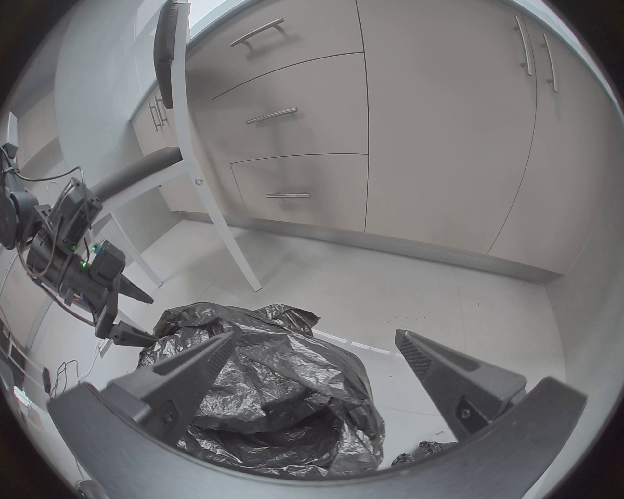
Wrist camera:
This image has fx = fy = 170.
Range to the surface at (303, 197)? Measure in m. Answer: approximately 0.464m
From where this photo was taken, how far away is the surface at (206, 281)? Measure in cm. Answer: approximately 56.9cm
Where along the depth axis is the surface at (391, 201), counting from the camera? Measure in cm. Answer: approximately 38.4cm
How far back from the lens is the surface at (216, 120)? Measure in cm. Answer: approximately 41.1cm
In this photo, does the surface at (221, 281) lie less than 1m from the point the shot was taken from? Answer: yes
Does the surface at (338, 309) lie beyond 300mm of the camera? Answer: yes
